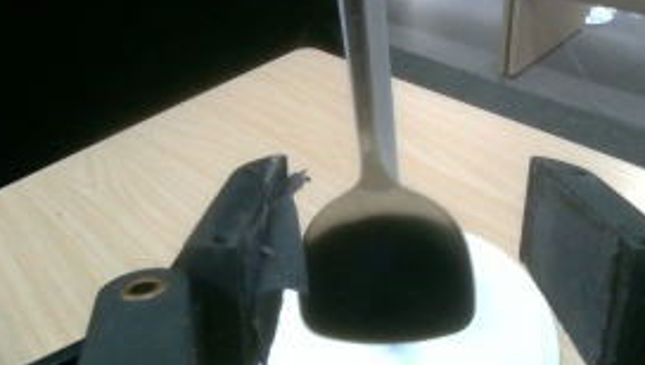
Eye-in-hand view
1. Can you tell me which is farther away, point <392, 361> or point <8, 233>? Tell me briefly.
My answer is point <8, 233>.
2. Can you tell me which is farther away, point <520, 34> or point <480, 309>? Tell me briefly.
My answer is point <520, 34>.
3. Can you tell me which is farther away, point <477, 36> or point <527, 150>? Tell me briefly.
My answer is point <477, 36>.
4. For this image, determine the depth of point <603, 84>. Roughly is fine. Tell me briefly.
That's 1802 mm.
